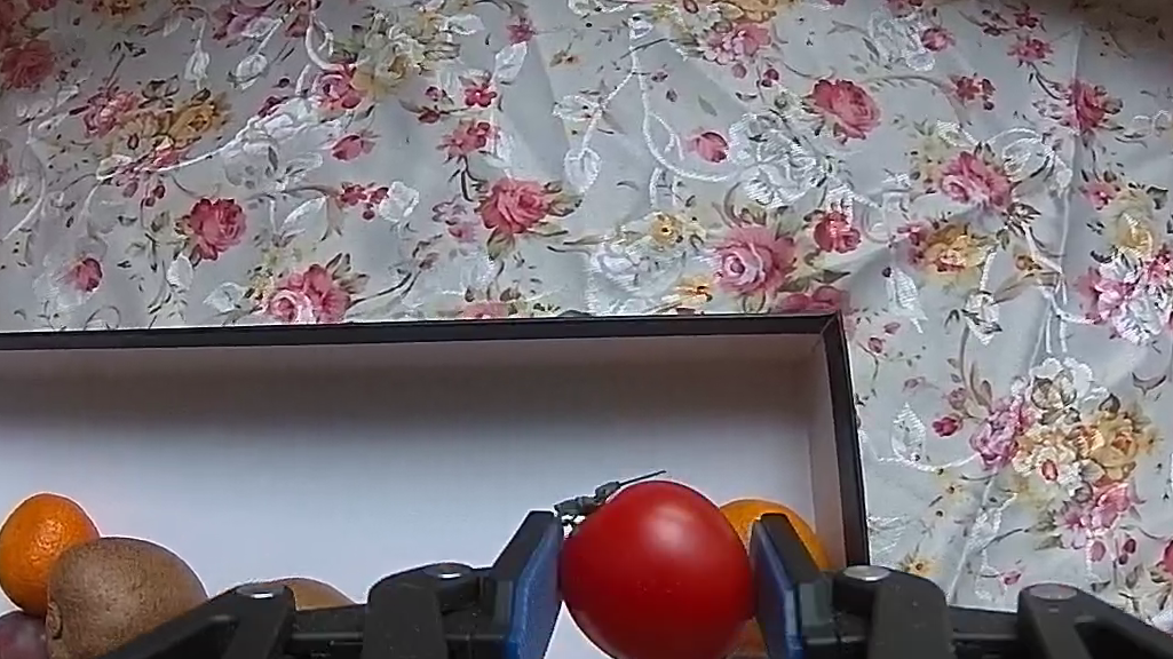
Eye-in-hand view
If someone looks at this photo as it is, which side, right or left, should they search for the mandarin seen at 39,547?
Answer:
Left
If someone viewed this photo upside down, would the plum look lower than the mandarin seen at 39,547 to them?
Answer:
No
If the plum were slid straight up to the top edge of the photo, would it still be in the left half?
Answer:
Yes
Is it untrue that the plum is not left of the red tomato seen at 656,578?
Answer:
Yes
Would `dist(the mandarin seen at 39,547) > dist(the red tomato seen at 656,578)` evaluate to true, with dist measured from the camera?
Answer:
Yes
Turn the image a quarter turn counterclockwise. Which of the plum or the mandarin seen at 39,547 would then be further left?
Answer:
The mandarin
